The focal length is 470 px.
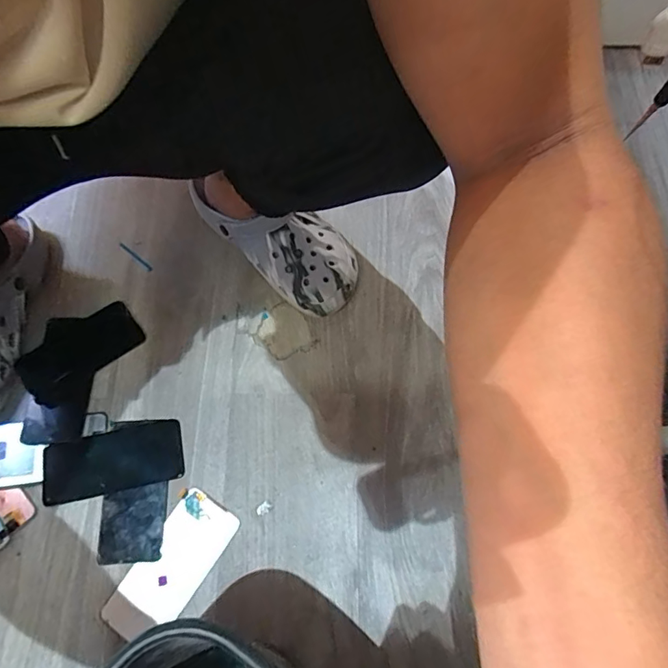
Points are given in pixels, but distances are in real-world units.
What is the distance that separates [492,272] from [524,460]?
7.9 centimetres

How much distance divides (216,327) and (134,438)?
0.16 metres

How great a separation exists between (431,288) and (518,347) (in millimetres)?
454

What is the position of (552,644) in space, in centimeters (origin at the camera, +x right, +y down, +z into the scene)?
(6.3, 8.9, 13.6)

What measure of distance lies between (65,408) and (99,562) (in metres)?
0.18

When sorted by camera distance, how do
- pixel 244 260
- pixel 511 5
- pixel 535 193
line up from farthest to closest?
1. pixel 244 260
2. pixel 535 193
3. pixel 511 5

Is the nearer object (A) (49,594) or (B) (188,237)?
(A) (49,594)

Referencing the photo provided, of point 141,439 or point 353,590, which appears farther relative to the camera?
point 141,439

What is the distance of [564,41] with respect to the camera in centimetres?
17.3

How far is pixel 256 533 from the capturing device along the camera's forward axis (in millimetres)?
526

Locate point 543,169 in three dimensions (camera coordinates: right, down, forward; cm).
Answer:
(8.6, -6.7, 19.3)

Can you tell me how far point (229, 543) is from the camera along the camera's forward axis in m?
0.52

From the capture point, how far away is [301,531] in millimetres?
528

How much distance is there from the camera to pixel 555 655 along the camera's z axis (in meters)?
0.13

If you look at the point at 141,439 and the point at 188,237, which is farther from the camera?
the point at 188,237

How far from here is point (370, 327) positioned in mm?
610

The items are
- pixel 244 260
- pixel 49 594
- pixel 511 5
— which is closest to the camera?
pixel 511 5

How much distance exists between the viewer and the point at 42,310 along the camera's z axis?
0.60 m

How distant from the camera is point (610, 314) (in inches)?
6.63

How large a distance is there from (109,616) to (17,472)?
19.2cm

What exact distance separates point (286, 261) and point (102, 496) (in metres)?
0.34

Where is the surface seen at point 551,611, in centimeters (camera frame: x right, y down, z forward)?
(6.4, 8.2, 14.0)

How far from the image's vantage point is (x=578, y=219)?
180mm
